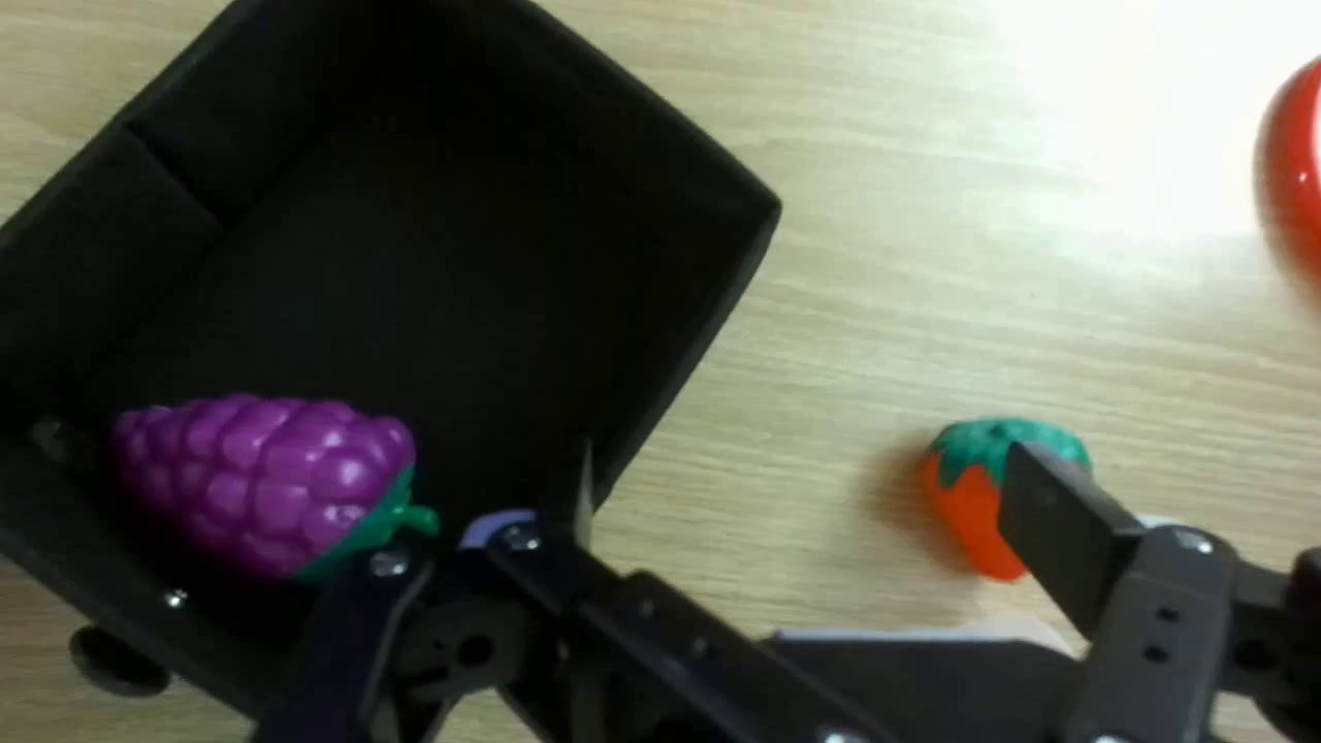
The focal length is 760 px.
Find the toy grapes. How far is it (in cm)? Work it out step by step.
Position in the image: (263, 479)
Edge pixels: (260, 397), (291, 578)
Size in pixels = √((291 − 260)² + (578 − 397)²) = 184 px
Actual size ≈ 4.5 cm
Depth = focal length × actual size / size in pixels = 760 × 4.5 / 184 = 18.6 cm
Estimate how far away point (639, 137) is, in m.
0.204
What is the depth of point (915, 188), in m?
0.267
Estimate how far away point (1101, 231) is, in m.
0.277
